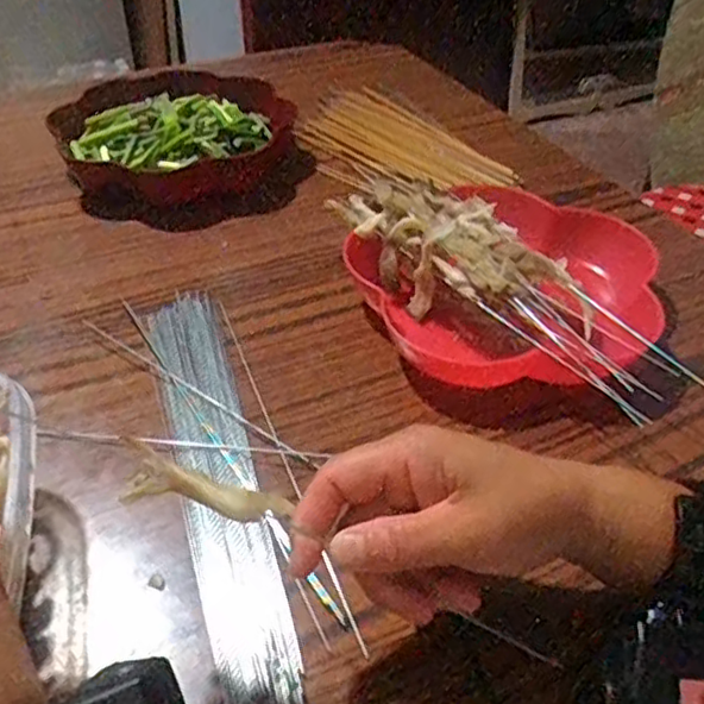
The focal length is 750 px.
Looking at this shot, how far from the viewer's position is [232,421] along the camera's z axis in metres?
0.43

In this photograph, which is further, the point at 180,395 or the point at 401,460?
the point at 180,395

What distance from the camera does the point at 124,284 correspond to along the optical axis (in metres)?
0.54

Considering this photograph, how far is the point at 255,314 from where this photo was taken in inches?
20.28

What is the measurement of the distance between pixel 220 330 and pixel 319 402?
9.3 cm

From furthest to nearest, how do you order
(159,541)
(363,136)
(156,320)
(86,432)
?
1. (363,136)
2. (156,320)
3. (86,432)
4. (159,541)

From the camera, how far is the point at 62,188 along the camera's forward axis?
2.138 feet

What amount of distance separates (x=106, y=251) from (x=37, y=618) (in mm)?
310

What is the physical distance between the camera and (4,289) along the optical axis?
0.53 m

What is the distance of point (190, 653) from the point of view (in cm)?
32.9

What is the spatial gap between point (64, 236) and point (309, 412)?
0.28 m

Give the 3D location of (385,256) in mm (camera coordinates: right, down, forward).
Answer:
(23, -66, 514)

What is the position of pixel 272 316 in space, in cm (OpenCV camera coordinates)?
(-5.4, -2.4, 51.3)

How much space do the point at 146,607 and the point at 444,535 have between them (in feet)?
0.50

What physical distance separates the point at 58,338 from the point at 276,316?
0.14 m

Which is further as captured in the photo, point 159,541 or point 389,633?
point 159,541

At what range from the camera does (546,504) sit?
11.30 inches

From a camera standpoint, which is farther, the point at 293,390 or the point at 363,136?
the point at 363,136

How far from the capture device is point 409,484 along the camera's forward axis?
0.963 ft

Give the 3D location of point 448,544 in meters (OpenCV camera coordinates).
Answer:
(0.037, 0.073, 0.283)

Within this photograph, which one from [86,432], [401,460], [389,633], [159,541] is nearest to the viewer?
[401,460]

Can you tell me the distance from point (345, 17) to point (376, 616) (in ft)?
2.05

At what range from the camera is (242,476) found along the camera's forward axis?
1.317 ft
